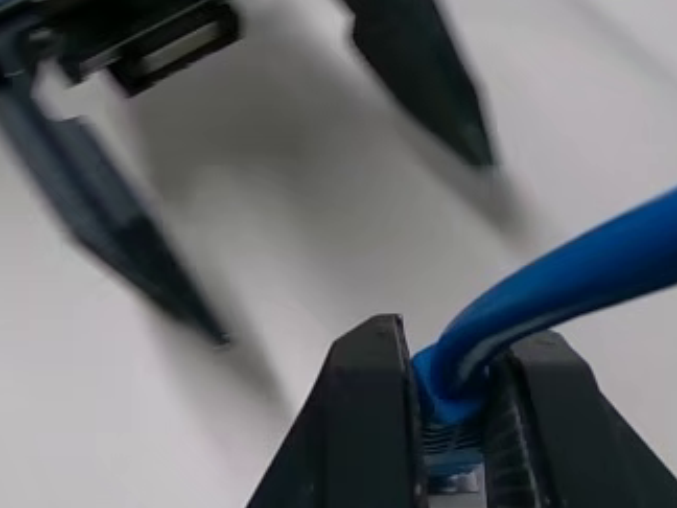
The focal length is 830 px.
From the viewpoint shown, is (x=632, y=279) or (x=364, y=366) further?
(x=364, y=366)

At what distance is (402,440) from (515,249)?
15.3cm

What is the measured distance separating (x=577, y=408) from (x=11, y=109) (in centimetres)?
14.3

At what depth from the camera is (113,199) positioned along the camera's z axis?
0.17m

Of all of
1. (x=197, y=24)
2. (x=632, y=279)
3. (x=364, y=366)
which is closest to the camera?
(x=632, y=279)

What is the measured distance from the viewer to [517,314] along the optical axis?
66mm

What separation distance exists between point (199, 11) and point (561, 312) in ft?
0.50

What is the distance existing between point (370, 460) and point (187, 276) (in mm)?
110

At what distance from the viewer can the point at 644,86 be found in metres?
0.24

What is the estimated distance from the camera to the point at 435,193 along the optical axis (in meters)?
0.23

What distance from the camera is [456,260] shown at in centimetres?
21.7

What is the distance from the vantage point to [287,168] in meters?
0.23

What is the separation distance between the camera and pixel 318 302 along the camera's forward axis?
0.21 metres

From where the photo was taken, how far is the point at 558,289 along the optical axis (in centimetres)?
6.1

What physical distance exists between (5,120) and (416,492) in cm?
14.1

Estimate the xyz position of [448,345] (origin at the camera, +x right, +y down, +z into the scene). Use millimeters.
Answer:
(10, 9, 76)

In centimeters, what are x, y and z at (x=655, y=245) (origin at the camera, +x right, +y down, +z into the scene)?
(2.2, -0.1, 5.6)

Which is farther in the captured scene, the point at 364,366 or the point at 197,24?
the point at 197,24

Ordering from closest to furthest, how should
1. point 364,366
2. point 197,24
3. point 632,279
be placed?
1. point 632,279
2. point 364,366
3. point 197,24

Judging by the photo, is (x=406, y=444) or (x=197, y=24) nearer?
(x=406, y=444)

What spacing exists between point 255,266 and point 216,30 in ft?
0.20

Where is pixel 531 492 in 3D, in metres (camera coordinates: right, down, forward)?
(0.016, 0.019, 0.066)

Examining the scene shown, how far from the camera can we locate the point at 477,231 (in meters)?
0.22
